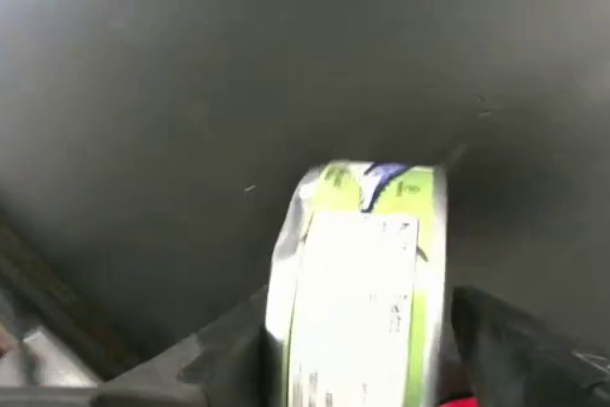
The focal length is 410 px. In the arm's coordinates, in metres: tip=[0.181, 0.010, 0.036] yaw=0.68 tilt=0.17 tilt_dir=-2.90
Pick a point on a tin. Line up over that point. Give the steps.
Tin: at (366, 315)
Going straight down, the gripper lands at: (370, 301)
Error right in the image ≈ 0.002 m
Error up in the image ≈ 0.014 m (measured parallel to the ground, though from here the point appears below the landing spot)
Image right, in the arm's axes = (cos(yaw), sin(yaw)) = (cos(0.68), sin(0.68)) = (0.778, 0.629)
Image up, in the arm's axes = (-sin(yaw), cos(yaw)) = (-0.629, 0.778)
Move = error right × image right + error up × image up = 0.002 × (0.778, 0.629) + 0.014 × (-0.629, 0.778) = (-0.007, 0.012) m
Target = tip + move = (0.181, 0.010) + (-0.007, 0.012) = (0.174, 0.022) m
Distance to move = √((-0.007)² + 0.012²) = 0.014 m
Lined up to begin with (within 0.02 m)? 0.014 < 0.02, so yes
